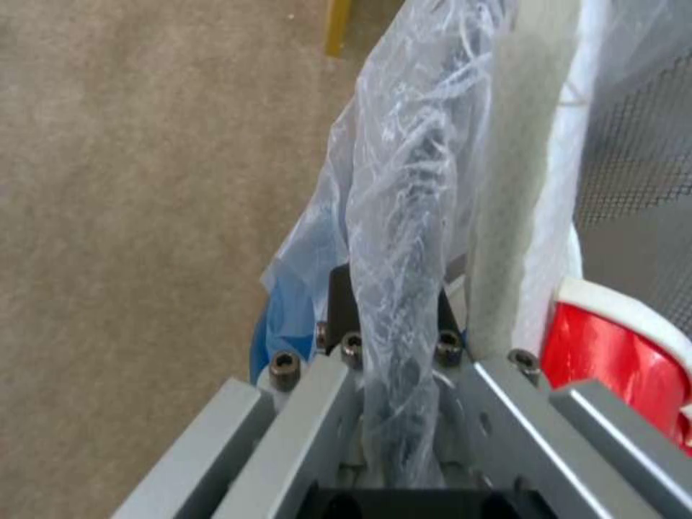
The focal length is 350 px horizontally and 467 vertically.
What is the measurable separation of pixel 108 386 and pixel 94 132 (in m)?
0.235

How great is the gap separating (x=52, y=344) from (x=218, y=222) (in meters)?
0.184

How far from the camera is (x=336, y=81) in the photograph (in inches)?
20.93

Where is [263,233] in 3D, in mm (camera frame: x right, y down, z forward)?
(-99, -24, 429)

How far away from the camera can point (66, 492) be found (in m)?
0.308

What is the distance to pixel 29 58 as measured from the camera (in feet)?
1.417

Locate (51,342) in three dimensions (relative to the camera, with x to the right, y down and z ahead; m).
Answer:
(-0.289, 0.061, 0.344)

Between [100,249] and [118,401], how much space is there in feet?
0.423

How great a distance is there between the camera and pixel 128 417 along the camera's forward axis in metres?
0.336

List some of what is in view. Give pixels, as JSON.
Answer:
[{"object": "crinkly plastic bag", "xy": [404, 237]}]

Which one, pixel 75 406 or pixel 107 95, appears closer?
pixel 75 406

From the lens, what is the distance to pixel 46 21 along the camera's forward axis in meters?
0.453

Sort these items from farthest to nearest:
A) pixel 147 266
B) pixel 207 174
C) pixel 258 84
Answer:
1. pixel 258 84
2. pixel 207 174
3. pixel 147 266

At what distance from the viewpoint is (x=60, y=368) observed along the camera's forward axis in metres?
0.338

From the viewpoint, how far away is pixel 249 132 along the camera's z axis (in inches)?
18.65

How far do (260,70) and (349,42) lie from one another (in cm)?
14.8

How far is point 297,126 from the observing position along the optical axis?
49.3 cm
